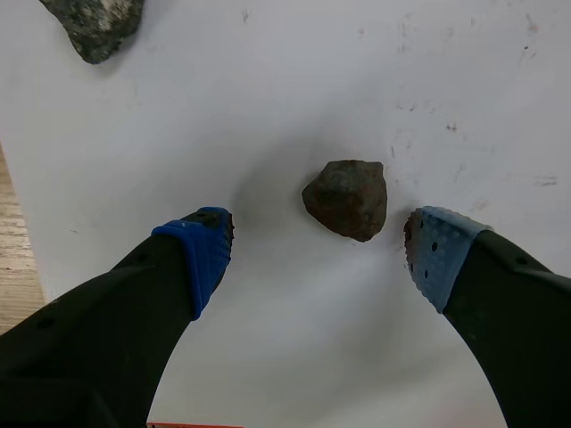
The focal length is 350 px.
Q: A robot computes the horizontal offset from the grey speckled mineral at (x=94, y=21) to the dark brown mineral at (x=347, y=199) in image pixels, with x increasing rightward. Is that offset negative or positive?
A. negative B. positive
A: B.
Q: Suppose a gust pushed the grey speckled mineral at (x=94, y=21) leftward in the camera's view. Would that bring it nearer to the dark brown mineral at (x=347, y=199) side to side?
A. no B. yes
A: A.
Q: If the robot shifts sideways to the camera's right, does it go toward or away from the white paper at (x=375, y=80)?
A. toward B. away from
A: A.
Q: Which vertical edge of the frame is the closest one to the white paper at (x=375, y=80), right or left?
A. left B. right
A: B.
Q: If this picture were rotated 90 degrees counterclockwise, which of the dark brown mineral at (x=347, y=199) or the grey speckled mineral at (x=94, y=21) would be further left?
A. the dark brown mineral B. the grey speckled mineral
A: B.
